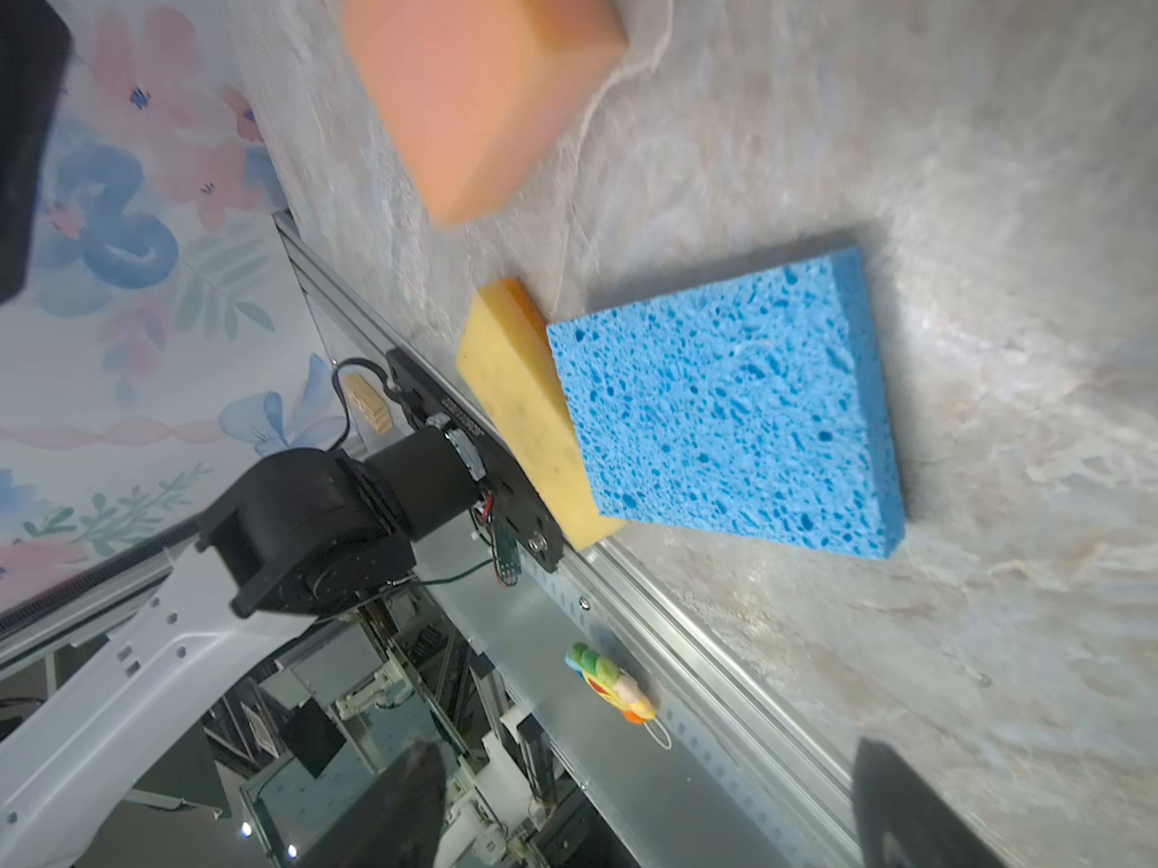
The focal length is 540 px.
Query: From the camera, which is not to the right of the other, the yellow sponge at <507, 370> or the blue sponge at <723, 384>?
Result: The yellow sponge
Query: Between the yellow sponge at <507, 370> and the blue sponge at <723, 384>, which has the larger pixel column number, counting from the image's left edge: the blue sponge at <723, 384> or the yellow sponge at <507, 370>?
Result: The blue sponge
